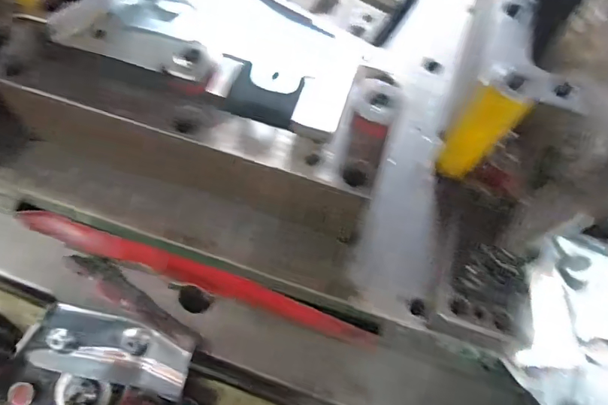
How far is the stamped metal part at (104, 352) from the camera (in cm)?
56.5
